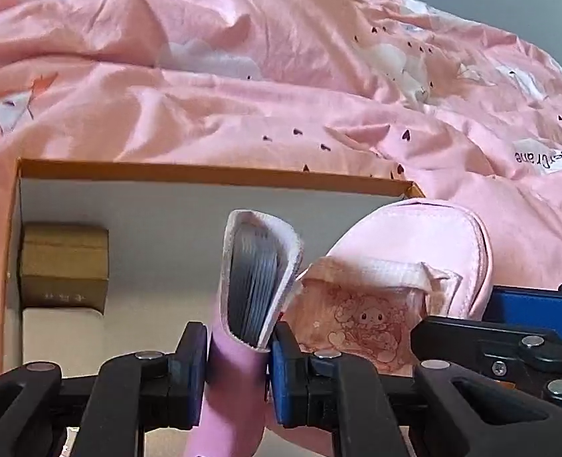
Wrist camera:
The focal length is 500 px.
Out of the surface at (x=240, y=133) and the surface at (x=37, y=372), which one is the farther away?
the surface at (x=240, y=133)
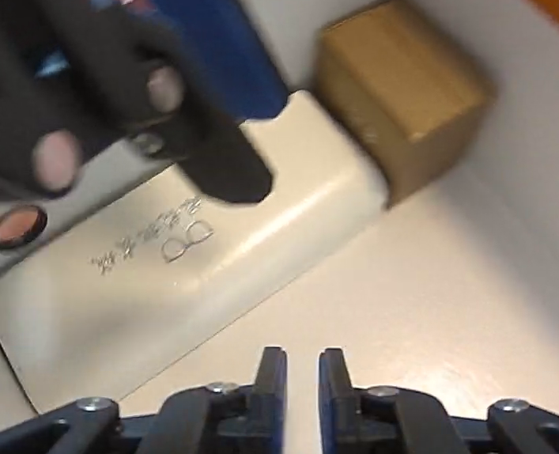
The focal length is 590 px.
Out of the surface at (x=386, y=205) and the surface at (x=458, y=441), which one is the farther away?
the surface at (x=386, y=205)
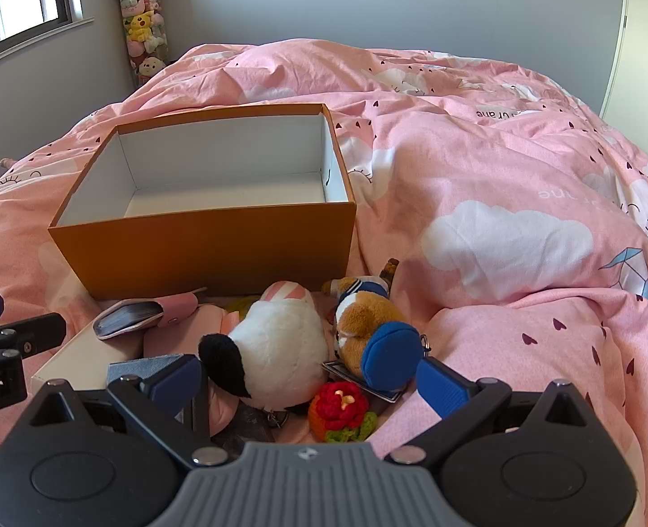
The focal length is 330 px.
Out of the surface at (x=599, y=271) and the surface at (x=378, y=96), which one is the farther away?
the surface at (x=378, y=96)
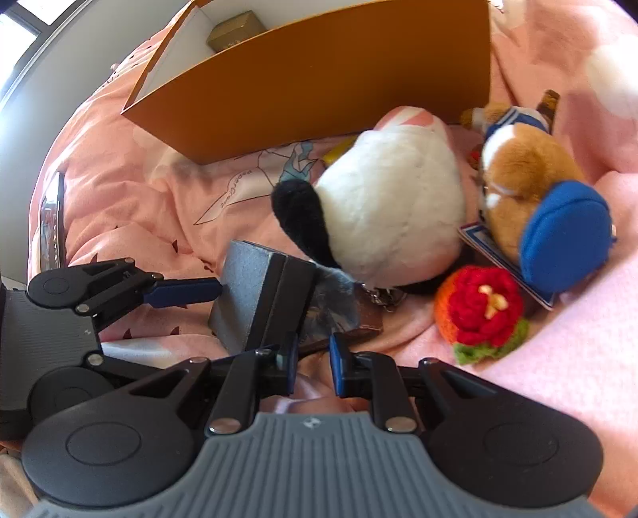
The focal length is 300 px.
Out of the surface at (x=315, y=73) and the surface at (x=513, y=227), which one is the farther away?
the surface at (x=315, y=73)
